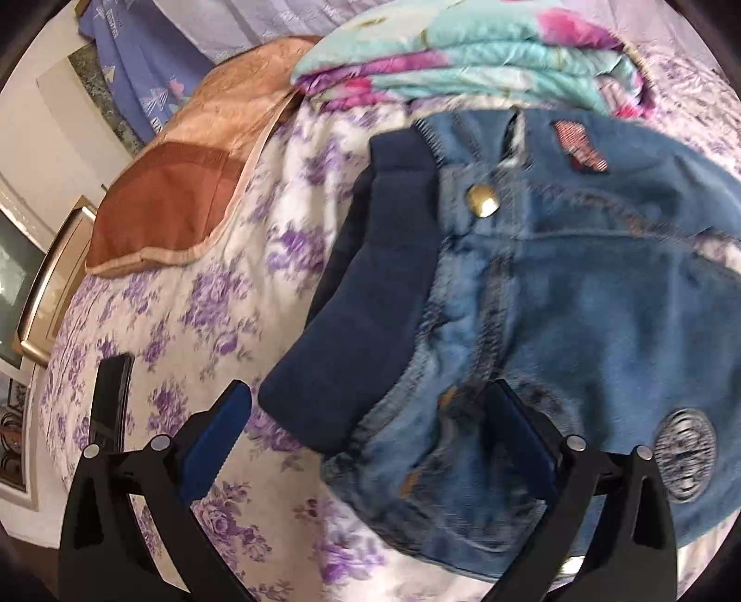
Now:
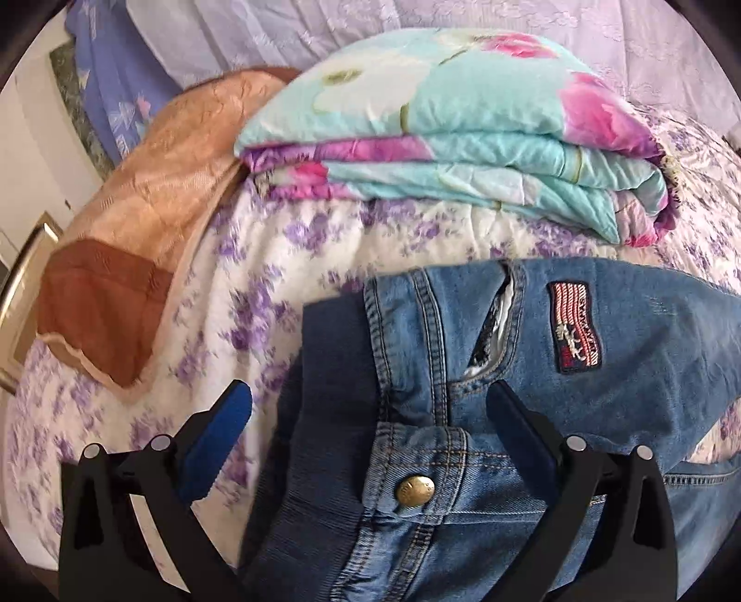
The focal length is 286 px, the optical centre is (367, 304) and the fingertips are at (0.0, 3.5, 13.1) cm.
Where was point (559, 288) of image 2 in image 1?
[561, 125]
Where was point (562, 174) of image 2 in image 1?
[548, 65]
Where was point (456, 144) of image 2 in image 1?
[465, 51]
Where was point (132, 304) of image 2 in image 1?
[208, 180]
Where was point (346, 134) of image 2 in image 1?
[384, 54]
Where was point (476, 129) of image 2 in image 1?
[477, 40]
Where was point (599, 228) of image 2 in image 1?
[588, 103]
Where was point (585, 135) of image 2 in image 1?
[556, 35]
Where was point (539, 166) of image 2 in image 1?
[529, 61]
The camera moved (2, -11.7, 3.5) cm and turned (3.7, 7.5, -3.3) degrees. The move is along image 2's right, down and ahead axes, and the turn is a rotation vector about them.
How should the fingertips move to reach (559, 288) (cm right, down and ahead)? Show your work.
Same point in image 1: (561, 125)
Lens distortion: too large to triangulate
Depth by eye ≈ 15.1 cm
Right of the camera ≈ 12.1 cm
Down from the camera ≈ -1.0 cm
Offset = (right, down, depth) - fingertips = (12.1, -1.0, 15.1) - (0.0, 3.5, 13.1) = (12.1, -4.5, 2.0) cm
Between the fingers? no
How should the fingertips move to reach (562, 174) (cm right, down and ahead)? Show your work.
Same point in image 1: (548, 65)
Lens distortion: too large to triangulate
Depth by eye ≈ 16.7 cm
Right of the camera ≈ 15.2 cm
Down from the camera ≈ -10.1 cm
Offset = (right, down, depth) - fingertips = (15.2, -10.1, 16.7) - (0.0, 3.5, 13.1) = (15.2, -13.6, 3.6) cm
Between the fingers? no
